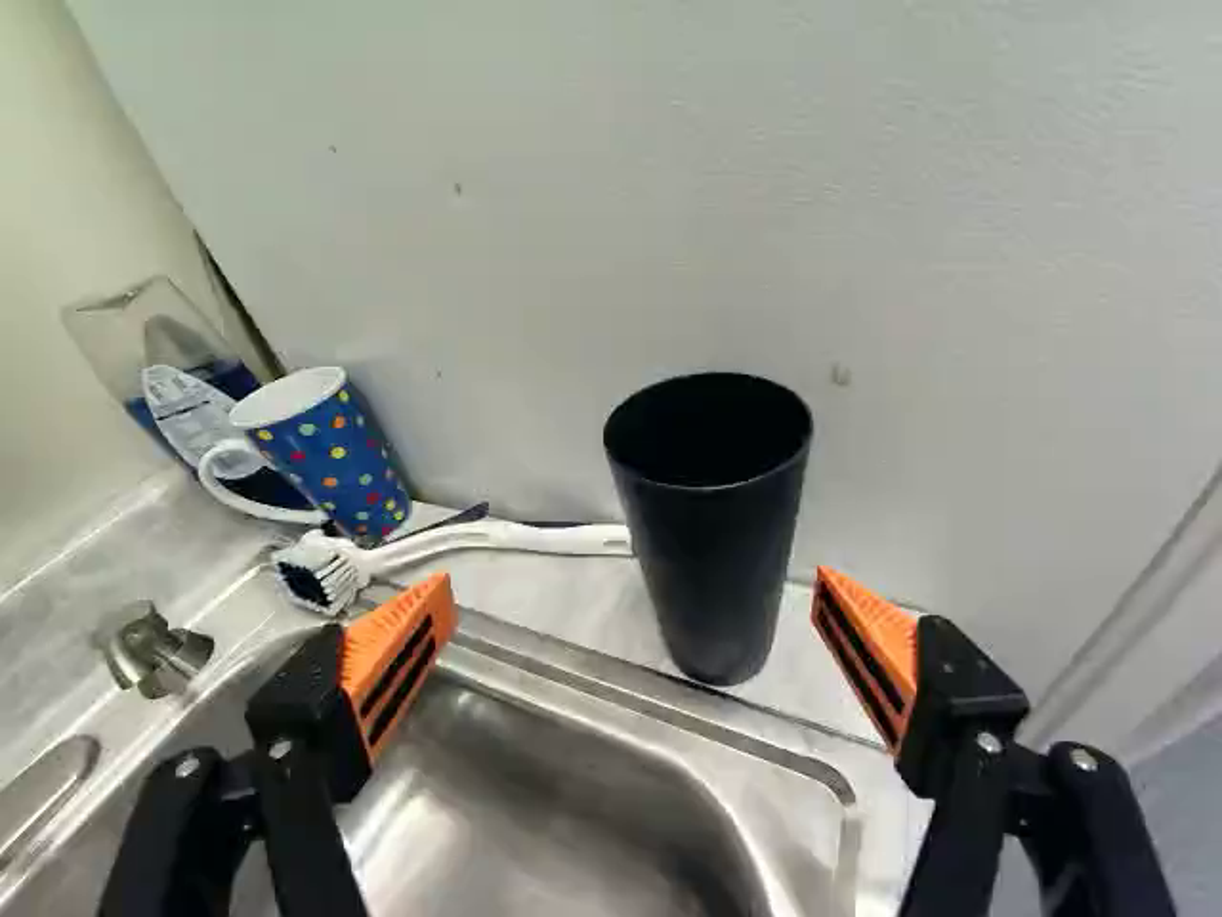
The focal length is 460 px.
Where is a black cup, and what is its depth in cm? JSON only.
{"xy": [711, 447], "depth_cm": 24.1}
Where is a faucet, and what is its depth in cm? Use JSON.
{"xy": [155, 658], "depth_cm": 32.9}
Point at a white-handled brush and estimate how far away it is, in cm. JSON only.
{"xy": [325, 572], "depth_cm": 34.4}
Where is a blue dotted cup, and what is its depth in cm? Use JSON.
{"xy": [308, 425], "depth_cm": 34.4}
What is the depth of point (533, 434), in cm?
34.2
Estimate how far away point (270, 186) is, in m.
0.296
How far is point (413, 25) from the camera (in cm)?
20.3
